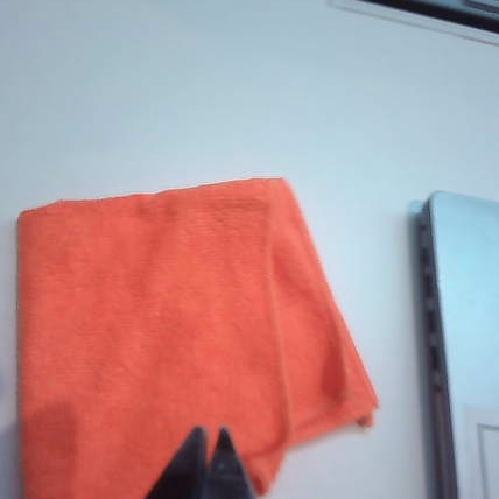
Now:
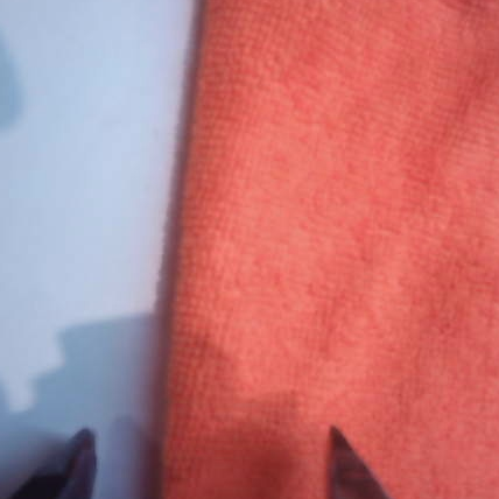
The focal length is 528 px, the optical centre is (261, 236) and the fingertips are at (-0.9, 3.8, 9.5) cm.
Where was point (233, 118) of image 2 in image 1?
[30, 297]
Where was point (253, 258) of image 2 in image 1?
[51, 354]
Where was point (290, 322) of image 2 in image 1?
[77, 379]
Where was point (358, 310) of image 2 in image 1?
[115, 365]
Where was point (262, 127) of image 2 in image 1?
[46, 297]
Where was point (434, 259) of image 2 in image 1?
[156, 330]
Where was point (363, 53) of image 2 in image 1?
[92, 250]
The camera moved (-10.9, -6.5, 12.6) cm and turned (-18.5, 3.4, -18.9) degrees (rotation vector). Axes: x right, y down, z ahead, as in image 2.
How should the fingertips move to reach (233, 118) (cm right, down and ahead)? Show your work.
Same point in image 1: (30, 297)
Lens distortion: small
With the camera's turn undone = (30, 297) rotated by (18.5, -3.4, 18.9) degrees = (3, 37)
Disparity in x = 3 − 233 = -230 px
Pixels from centre = 3 − 261 = -258 px
Depth = (focal length × move right − pixels from centre × move ahead) / disparity = (528 × (-10.9) − (-258) × 12.6) / (-230) = (-5755.2 − (-3250.8)) / (-230) = -2504.4 / (-230) = 10.9 cm
Right of the camera = (x − centre x) × depth / focal length = (233 − 261) × 10.9 / 528 = -0.6 cm
Down from the camera = (y − centre y) × depth / focal length = (118 − 236) × 10.9 / 528 = -2.4 cm
Offset = (right, down, depth) − fingertips = (-0.6, -2.4, 10.9) − (-0.9, 3.8, 9.5) = (0.3, -6.2, 1.4) cm
Between the fingers? no
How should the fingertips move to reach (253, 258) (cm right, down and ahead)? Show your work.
Same point in image 1: (51, 354)
Lens distortion: small
With the camera's turn undone = (51, 354) rotated by (18.5, -3.4, 18.9) degrees = (14, 104)
Disparity in x = 14 − 253 = -239 px
Pixels from centre = 14 − 261 = -247 px
Depth = (focal length × move right − pixels from centre × move ahead) / disparity = (528 × (-10.9) − (-247) × 12.6) / (-239) = (-5755.2 − (-3112.2)) / (-239) = -2643 / (-239) = 11.1 cm
Right of the camera = (x − centre x) × depth / focal length = (253 − 261) × 11.1 / 528 = -0.2 cm
Down from the camera = (y − centre y) × depth / focal length = (258 − 236) × 11.1 / 528 = 0.5 cm
Offset = (right, down, depth) − fingertips = (-0.2, 0.5, 11.1) − (-0.9, 3.8, 9.5) = (0.7, -3.3, 1.6) cm
Between the fingers? no
